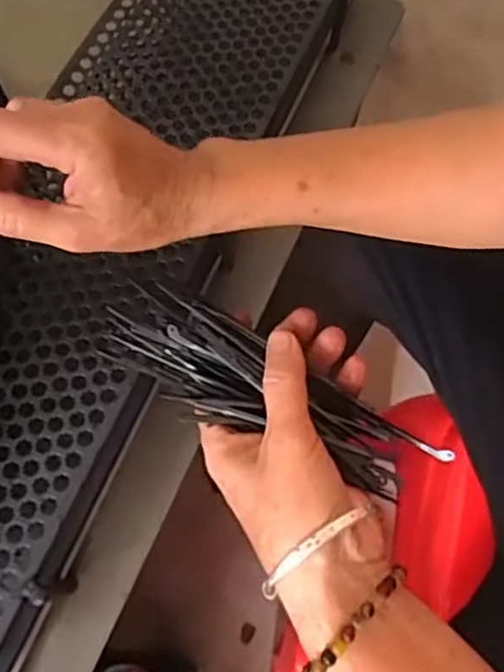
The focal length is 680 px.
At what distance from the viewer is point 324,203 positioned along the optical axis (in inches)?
13.46

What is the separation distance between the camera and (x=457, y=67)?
4.217 feet

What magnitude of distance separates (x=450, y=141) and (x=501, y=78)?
43.78 inches

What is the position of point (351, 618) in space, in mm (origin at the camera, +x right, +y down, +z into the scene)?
(41, 112, 312)

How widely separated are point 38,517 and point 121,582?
0.09 metres

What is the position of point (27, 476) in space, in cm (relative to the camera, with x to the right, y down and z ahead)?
(-11.4, 6.7, 36.9)

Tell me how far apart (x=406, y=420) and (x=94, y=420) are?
43.2 centimetres

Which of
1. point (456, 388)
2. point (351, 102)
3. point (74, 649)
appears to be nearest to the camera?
point (74, 649)

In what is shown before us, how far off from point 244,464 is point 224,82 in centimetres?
25.0

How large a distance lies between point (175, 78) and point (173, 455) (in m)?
0.24

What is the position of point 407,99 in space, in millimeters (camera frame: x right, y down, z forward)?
(302, -461, 1260)

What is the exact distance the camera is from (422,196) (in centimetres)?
34.1

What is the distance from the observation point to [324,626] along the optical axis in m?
0.31

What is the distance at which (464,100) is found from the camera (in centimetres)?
127.7

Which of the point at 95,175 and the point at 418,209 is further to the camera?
the point at 418,209

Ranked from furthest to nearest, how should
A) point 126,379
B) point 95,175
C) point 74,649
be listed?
point 74,649 > point 126,379 > point 95,175

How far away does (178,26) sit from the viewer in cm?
45.4

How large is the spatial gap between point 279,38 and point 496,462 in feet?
1.05

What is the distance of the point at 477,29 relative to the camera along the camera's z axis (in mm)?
1296

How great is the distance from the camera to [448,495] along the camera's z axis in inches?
23.16

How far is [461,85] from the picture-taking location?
1280mm

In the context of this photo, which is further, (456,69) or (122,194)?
(456,69)

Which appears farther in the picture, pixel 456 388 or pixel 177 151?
pixel 456 388
